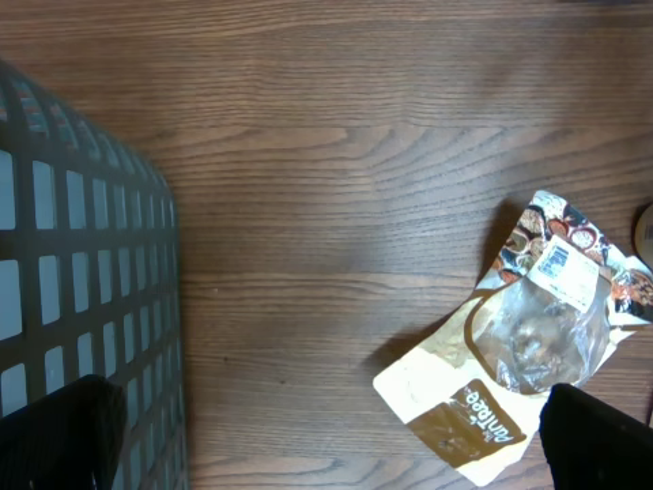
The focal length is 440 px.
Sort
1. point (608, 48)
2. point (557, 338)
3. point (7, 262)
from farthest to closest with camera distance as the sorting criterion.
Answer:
1. point (608, 48)
2. point (557, 338)
3. point (7, 262)

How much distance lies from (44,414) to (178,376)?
288mm

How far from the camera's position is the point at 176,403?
0.335 metres

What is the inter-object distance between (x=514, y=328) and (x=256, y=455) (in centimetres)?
24.5

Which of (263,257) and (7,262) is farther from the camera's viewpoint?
(263,257)

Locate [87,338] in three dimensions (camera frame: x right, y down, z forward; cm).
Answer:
(-10.3, 4.0, 19.0)

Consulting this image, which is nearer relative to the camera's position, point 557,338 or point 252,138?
point 557,338

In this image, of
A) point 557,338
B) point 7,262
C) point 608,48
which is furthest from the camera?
point 608,48

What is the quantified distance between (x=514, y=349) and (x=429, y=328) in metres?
0.070

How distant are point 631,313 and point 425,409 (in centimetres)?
18.2

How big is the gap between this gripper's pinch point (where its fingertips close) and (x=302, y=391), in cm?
30.3

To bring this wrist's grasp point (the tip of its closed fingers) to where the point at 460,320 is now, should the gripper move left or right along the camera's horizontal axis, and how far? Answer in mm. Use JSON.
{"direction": "right", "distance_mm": 110}

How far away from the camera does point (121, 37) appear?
378mm

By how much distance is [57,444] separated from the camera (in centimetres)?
7.6

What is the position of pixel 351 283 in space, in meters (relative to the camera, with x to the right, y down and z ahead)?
(0.021, 0.033, 0.376)

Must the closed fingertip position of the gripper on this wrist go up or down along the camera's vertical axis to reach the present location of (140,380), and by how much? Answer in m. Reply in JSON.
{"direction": "down", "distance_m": 0.044}

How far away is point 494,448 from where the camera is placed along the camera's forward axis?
1.111 ft

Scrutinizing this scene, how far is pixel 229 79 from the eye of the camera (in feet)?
1.230

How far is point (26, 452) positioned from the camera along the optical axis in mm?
69

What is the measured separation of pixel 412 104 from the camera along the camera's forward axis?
0.368m

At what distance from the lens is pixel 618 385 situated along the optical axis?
36.9 cm

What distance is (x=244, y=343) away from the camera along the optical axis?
0.383m

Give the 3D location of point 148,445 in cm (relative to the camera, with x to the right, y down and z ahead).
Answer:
(-10.7, 12.1, 26.4)

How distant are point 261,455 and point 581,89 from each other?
1.354 ft

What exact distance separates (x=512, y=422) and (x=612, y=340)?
11.5 centimetres

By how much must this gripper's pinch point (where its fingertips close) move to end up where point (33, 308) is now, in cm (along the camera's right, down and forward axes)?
(-9.9, -1.3, 5.4)

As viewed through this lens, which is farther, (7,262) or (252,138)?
(252,138)
